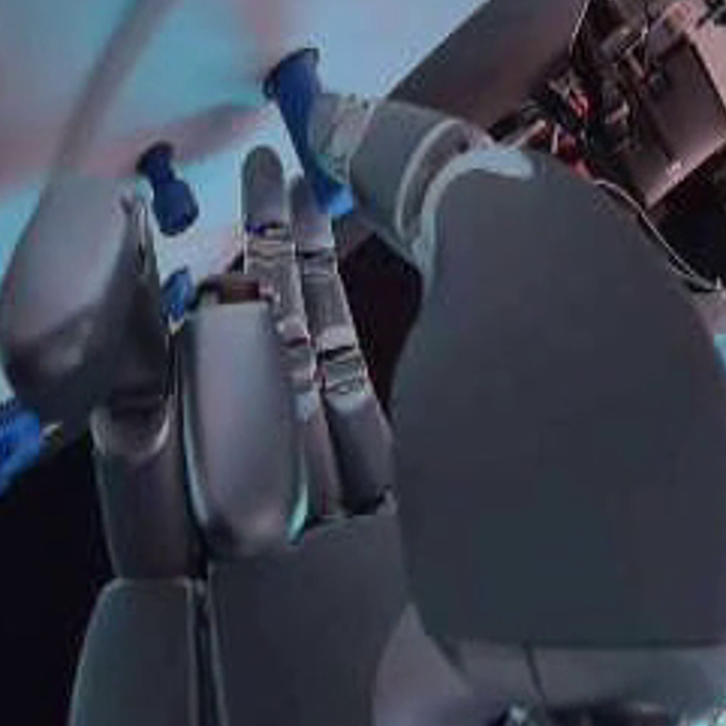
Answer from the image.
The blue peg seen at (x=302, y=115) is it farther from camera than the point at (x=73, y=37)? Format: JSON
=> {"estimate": true}
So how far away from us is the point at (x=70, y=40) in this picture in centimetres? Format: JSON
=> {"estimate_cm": 6.1}
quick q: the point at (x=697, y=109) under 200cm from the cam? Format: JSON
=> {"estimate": true}
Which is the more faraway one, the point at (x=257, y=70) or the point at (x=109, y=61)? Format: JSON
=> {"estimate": "point at (x=257, y=70)"}
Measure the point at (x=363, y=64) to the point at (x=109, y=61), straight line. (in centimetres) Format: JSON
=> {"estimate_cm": 11.3}
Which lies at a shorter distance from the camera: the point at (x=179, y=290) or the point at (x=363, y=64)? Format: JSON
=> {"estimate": "point at (x=363, y=64)"}
